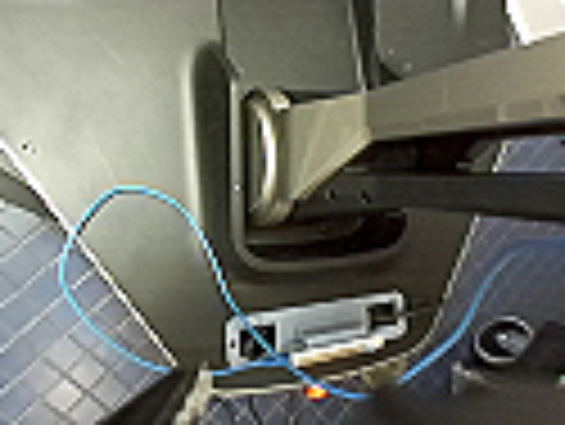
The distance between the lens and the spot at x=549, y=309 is 114.5 cm.
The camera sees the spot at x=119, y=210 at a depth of 35.1 cm.
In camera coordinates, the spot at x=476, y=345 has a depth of 99.2 cm.
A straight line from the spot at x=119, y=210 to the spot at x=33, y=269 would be 35.8 cm long.
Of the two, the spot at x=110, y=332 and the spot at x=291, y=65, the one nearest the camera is the spot at x=291, y=65.
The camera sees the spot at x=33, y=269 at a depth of 59.8 cm.
